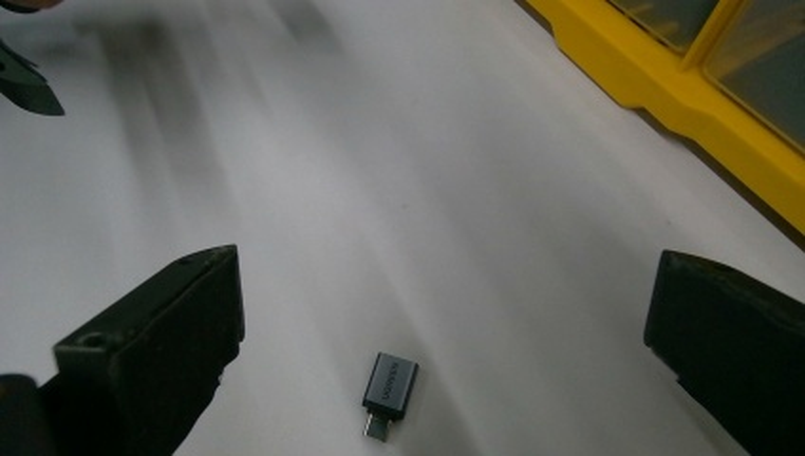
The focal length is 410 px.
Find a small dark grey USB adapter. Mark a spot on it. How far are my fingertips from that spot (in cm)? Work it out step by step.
Where the fingertips would meet: at (434, 251), depth ≈ 11.2 cm
Small dark grey USB adapter: at (390, 386), depth ≈ 13.7 cm
Ahead = object depth - fingertip depth = 13.7 - 11.2 = 2.5 cm
Right of the fingertips ≈ -1.3 cm
Down from the fingertips ≈ 4.6 cm
Distance = √(ahead² + right² + down²) = √(2.5² + (-1.3)² + 4.6²) = 5.4 cm
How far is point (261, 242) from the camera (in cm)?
17.6
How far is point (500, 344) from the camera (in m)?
0.15
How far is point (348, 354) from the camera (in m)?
0.15
